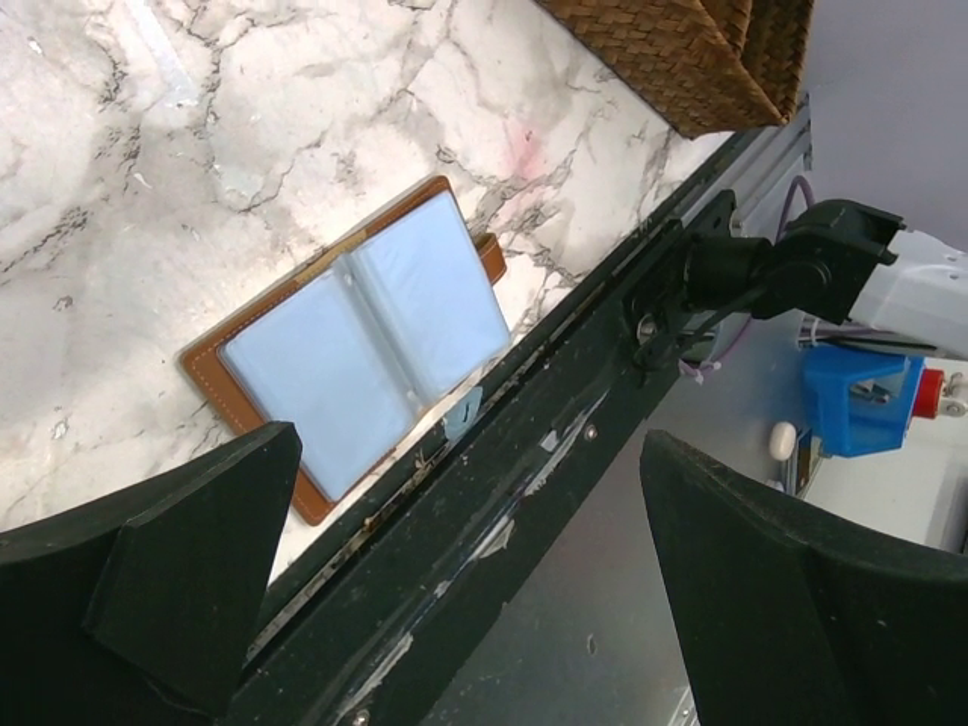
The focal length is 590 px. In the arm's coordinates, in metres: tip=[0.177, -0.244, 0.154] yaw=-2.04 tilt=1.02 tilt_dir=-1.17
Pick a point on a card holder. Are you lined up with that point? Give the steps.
Card holder: pixel (203, 363)
Going straight down, the gripper lands at: (235, 380)
Gap right in the image ≈ -0.011 m
Gap up in the image ≈ 0.008 m
Image right, in the arm's axes = (cos(yaw), sin(yaw)) = (cos(-2.04), sin(-2.04)) = (-0.452, -0.892)
Image up, in the arm's axes = (-sin(yaw), cos(yaw)) = (0.892, -0.452)
Move = gap right · image right + gap up · image up = -0.011 · (-0.452, -0.892) + 0.008 · (0.892, -0.452) = (0.012, 0.006) m
New position = tip + move = (0.177, -0.244) + (0.012, 0.006) = (0.189, -0.238) m
Distance to move = √(0.012² + 0.006²) = 0.013 m
Lined up (within 0.02 m)? 0.013 < 0.02, so yes
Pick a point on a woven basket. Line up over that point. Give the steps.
Woven basket: pixel (717, 64)
Going straight down, the gripper lands at: (235, 380)
Gap right in the image ≈ 0.282 m
Gap up in the image ≈ 0.171 m
Image right, in the arm's axes = (cos(yaw), sin(yaw)) = (cos(-2.04), sin(-2.04)) = (-0.452, -0.892)
Image up, in the arm's axes = (-sin(yaw), cos(yaw)) = (0.892, -0.452)
Move = gap right · image right + gap up · image up = 0.282 · (-0.452, -0.892) + 0.171 · (0.892, -0.452) = (0.025, -0.329) m
New position = tip + move = (0.177, -0.244) + (0.025, -0.329) = (0.202, -0.573) m
Distance to move = √(0.025² + (-0.329)²) = 0.330 m
Already lined up (within 0.02 m)? 0.330 ≥ 0.02, so no
